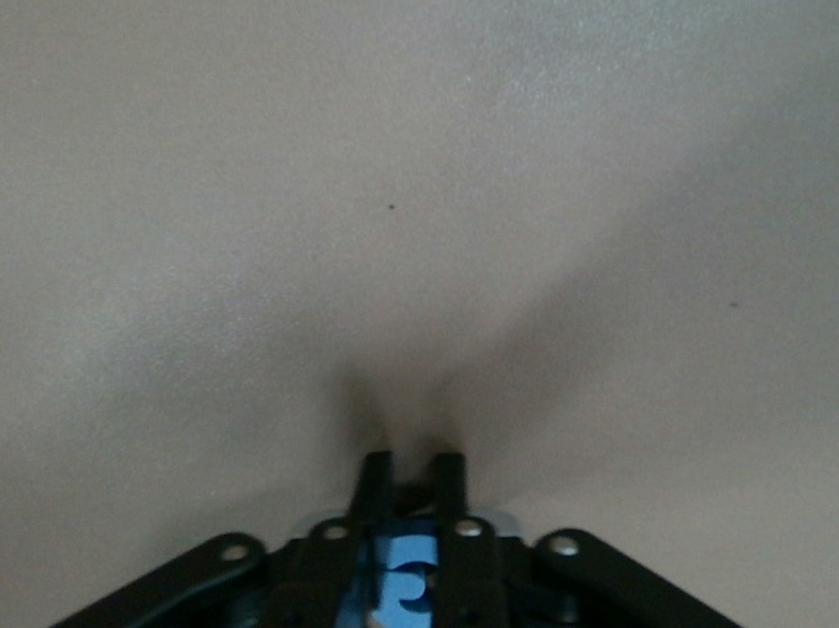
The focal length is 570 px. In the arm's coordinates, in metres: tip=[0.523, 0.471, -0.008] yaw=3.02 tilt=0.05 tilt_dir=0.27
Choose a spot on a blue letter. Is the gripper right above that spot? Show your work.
Blue letter: at (404, 584)
Spot straight below the gripper: (414, 485)
Gap right in the picture ≈ -0.001 m
Gap up in the picture ≈ -0.017 m
Picture right, in the arm's axes = (cos(yaw), sin(yaw)) = (cos(3.02), sin(3.02)) = (-0.993, 0.121)
Picture up, in the arm's axes = (-sin(yaw), cos(yaw)) = (-0.121, -0.993)
Move = gap right * picture right + gap up * picture up = -0.001 * (-0.993, 0.121) + (-0.017) * (-0.121, -0.993) = (0.003, 0.017) m
Goal = tip + move = (0.523, 0.471) + (0.003, 0.017) = (0.526, 0.488) m
Length of the move = sqrt(0.003^2 + 0.017^2) = 0.017 m
Lined up (within 0.02 m)? 0.017 < 0.02, so yes
